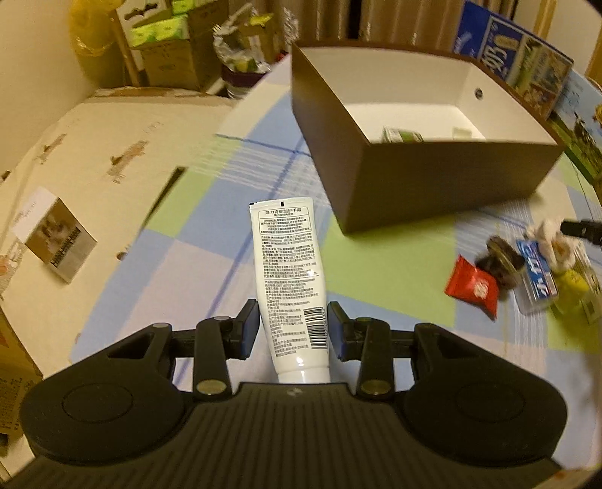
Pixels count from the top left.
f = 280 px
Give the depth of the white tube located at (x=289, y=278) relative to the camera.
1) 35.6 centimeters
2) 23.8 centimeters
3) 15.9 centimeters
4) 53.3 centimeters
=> 3) 15.9 centimeters
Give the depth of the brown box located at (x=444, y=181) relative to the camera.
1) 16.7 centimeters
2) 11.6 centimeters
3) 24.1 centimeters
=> 3) 24.1 centimeters
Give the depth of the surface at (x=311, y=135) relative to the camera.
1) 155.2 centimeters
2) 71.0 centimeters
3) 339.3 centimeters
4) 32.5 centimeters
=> 4) 32.5 centimeters
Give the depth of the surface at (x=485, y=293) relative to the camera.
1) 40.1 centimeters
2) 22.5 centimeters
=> 2) 22.5 centimeters
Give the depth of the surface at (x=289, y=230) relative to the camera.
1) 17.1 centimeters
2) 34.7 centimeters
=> 1) 17.1 centimeters
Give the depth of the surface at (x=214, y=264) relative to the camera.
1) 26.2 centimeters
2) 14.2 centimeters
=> 1) 26.2 centimeters
